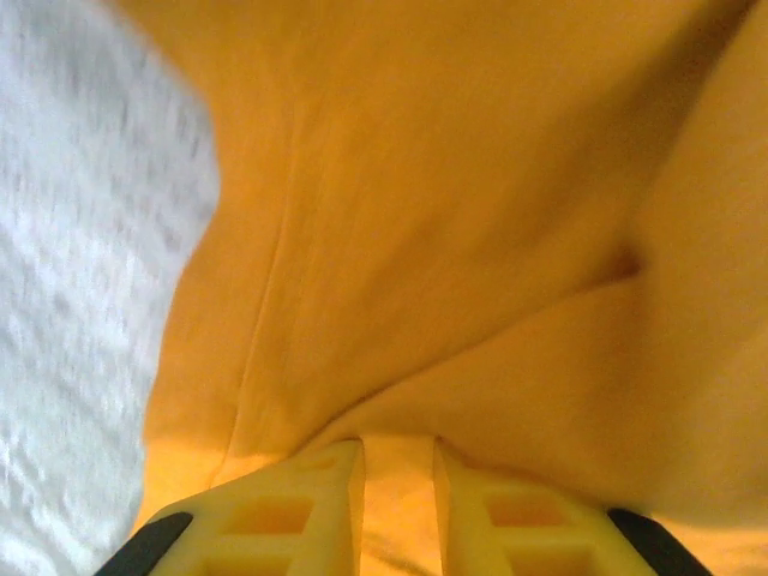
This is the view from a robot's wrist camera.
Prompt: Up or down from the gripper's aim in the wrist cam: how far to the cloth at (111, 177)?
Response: Up 52 mm

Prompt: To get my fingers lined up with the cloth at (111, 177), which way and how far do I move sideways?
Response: Left 56 mm

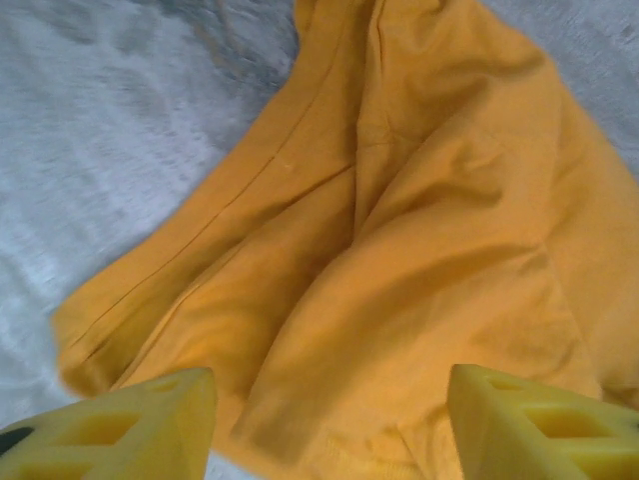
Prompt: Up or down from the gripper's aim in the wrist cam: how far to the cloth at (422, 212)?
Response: Up 11 mm

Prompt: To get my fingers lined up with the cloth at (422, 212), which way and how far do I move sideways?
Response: Right 39 mm

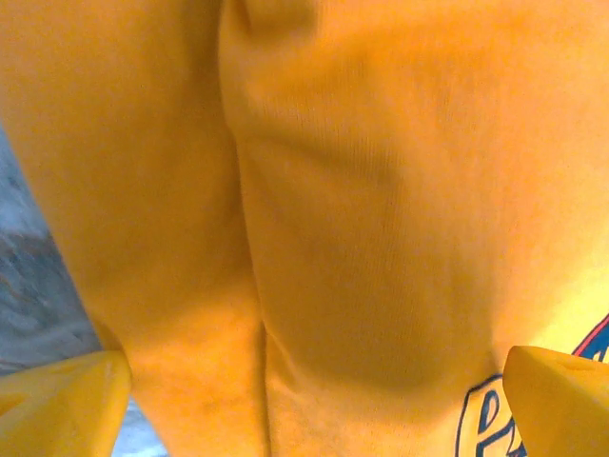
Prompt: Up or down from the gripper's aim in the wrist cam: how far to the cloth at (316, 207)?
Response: Up 41 mm

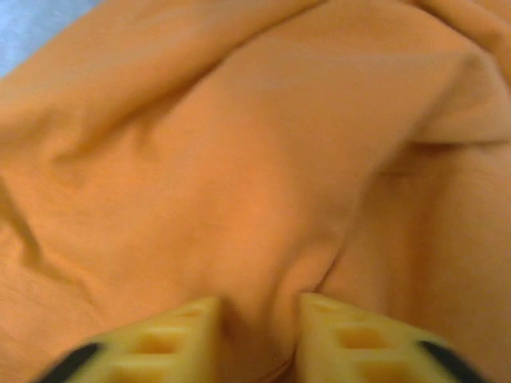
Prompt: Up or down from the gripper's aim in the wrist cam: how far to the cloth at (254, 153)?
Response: Up 39 mm

